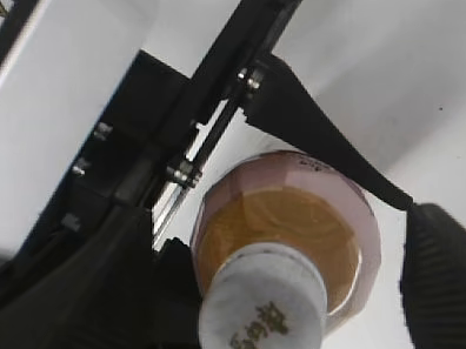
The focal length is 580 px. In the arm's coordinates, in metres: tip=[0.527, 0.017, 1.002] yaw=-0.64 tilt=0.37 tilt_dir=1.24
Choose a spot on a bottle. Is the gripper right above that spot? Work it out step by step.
Bottle: pixel (307, 280)
Going straight down, the gripper lands at: (297, 199)
Gap right in the image ≈ 0.005 m
Gap up in the image ≈ -0.011 m
Image right, in the arm's axes = (cos(yaw), sin(yaw)) = (cos(-0.64), sin(-0.64)) = (0.802, -0.597)
Image up, in the arm's axes = (-sin(yaw), cos(yaw)) = (0.597, 0.802)
Move = gap right × image right + gap up × image up = 0.005 × (0.802, -0.597) + (-0.011) × (0.597, 0.802) = (-0.003, -0.012) m
New position = tip + move = (0.527, 0.017) + (-0.003, -0.012) = (0.524, 0.005) m
Distance to move = √((-0.003)² + (-0.012)²) = 0.012 m
Lined up (within 0.02 m)? 0.012 < 0.02, so yes
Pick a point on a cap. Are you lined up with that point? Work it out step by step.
Cap: pixel (263, 317)
Going straight down, the gripper lands at: (297, 199)
Gap right in the image ≈ -0.006 m
Gap up in the image ≈ -0.019 m
Image right, in the arm's axes = (cos(yaw), sin(yaw)) = (cos(-0.64), sin(-0.64)) = (0.802, -0.597)
Image up, in the arm's axes = (-sin(yaw), cos(yaw)) = (0.597, 0.802)
Move = gap right × image right + gap up × image up = -0.006 × (0.802, -0.597) + (-0.019) × (0.597, 0.802) = (-0.016, -0.012) m
New position = tip + move = (0.527, 0.017) + (-0.016, -0.012) = (0.511, 0.005) m
Distance to move = √((-0.016)² + (-0.012)²) = 0.02000 m
Lined up (within 0.02 m)? 0.02000 ≥ 0.02, so no
